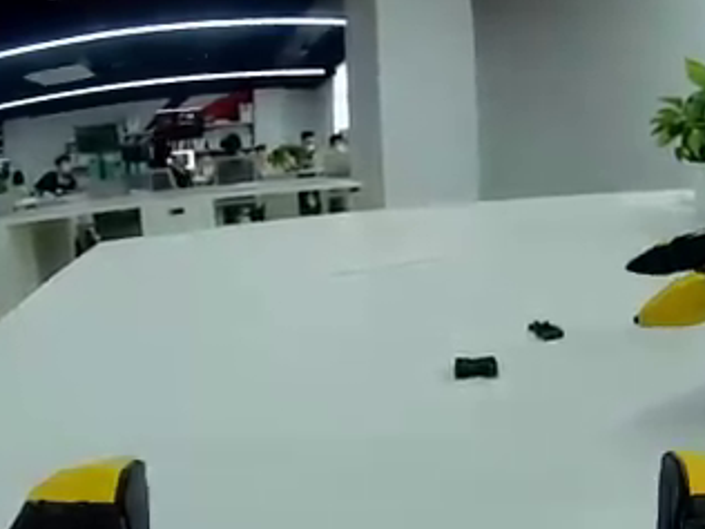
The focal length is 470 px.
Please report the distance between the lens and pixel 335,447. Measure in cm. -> 22.2
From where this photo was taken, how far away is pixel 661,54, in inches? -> 86.2
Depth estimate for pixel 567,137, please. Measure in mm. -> 3151
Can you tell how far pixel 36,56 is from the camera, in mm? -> 4201
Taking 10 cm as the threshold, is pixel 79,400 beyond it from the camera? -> yes
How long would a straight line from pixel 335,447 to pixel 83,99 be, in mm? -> 6309
